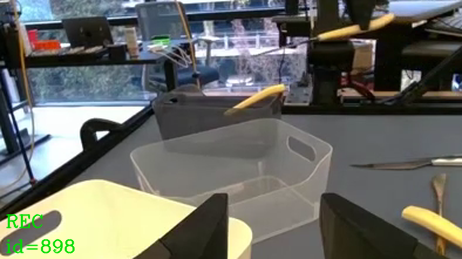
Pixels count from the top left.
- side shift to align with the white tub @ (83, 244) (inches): 6 left
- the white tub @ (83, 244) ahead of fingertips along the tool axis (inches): 8
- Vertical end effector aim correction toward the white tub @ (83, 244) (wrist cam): down
